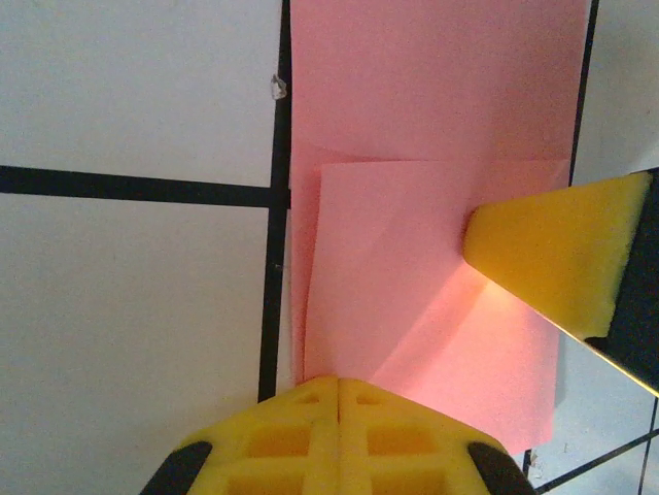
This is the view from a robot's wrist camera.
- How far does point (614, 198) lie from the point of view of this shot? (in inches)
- 3.0 inches
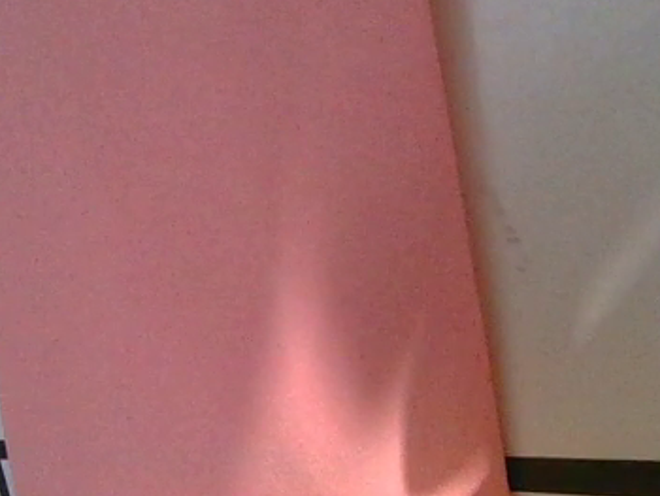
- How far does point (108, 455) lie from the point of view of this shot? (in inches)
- 4.8 inches
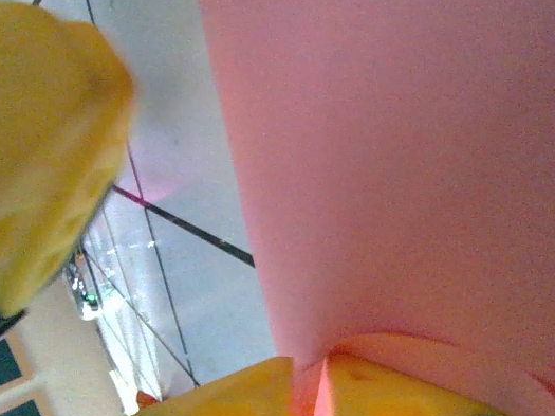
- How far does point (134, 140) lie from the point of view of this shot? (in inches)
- 6.8 inches
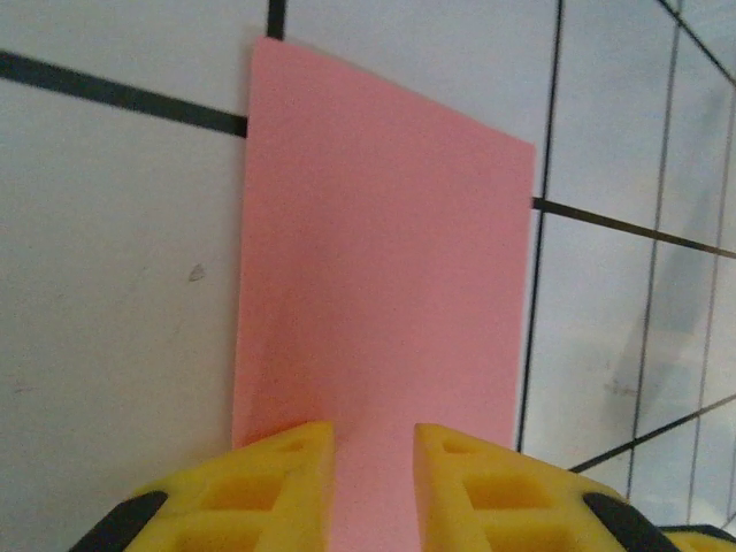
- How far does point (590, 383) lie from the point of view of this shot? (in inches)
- 7.2 inches
